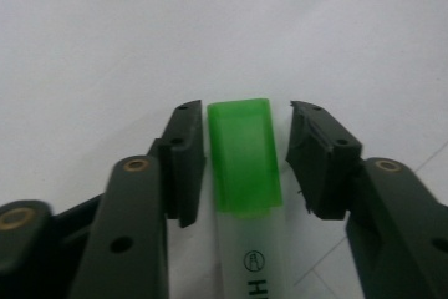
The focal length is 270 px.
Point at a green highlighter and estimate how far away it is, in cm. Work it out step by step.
Pixel: (248, 194)
Edges: (215, 203), (281, 197)
Apparent size = √((281 - 215)² + (203 - 197)²) = 66 px
Physical size ≈ 2.3 cm
Distance = focal length × physical size / apparent size = 270 × 2.3 / 66 = 9.4 cm
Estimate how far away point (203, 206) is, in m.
0.106
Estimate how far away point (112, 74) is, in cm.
11.0
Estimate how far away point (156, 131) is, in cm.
10.8
